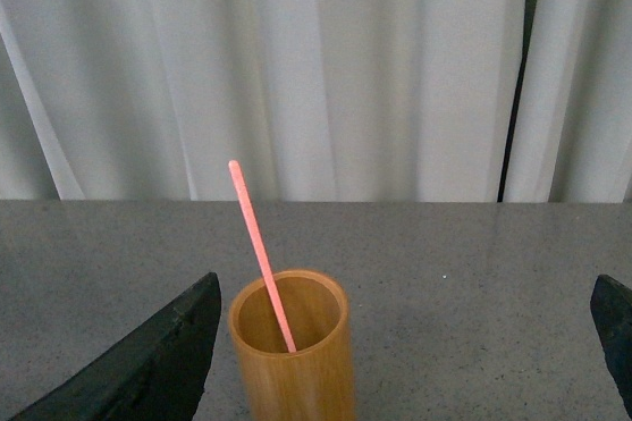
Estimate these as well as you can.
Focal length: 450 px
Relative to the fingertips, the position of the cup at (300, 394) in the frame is lower.
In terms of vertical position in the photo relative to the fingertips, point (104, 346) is further down.
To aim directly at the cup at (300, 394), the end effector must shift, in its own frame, down.
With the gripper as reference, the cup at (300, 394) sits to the left.
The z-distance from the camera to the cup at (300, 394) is 27 centimeters.
